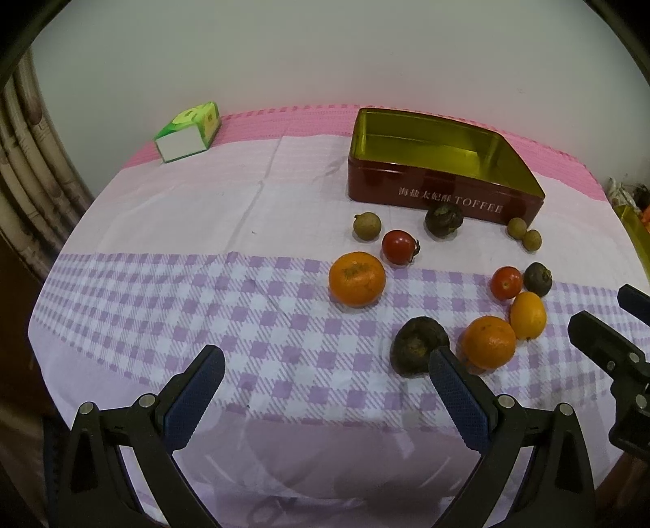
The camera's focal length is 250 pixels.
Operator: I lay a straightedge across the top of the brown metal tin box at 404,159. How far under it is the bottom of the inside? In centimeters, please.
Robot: 5.1 cm.
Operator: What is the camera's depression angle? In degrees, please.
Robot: 54°.
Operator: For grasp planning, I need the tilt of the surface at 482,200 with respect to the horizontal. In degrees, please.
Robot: 89°.
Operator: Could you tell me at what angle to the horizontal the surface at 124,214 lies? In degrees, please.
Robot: 0°.
